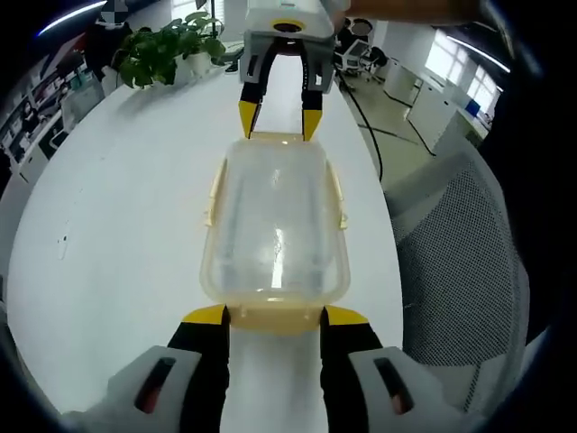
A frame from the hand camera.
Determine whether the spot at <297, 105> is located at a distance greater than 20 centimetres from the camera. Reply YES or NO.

YES.

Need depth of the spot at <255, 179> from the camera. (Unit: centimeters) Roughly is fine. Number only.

21

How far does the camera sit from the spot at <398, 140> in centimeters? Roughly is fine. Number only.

189

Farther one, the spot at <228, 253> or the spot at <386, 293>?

spot at <386, 293>

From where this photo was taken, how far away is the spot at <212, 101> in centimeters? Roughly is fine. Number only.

40

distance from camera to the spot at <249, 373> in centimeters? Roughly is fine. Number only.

15

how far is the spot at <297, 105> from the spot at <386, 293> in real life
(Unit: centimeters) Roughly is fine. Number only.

43

